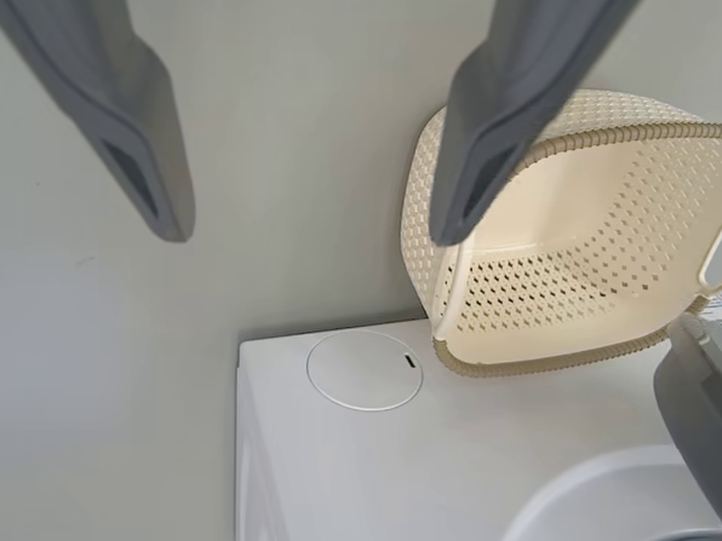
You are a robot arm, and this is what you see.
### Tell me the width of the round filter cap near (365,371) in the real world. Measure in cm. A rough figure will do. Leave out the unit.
10

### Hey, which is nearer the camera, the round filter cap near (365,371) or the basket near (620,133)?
basket

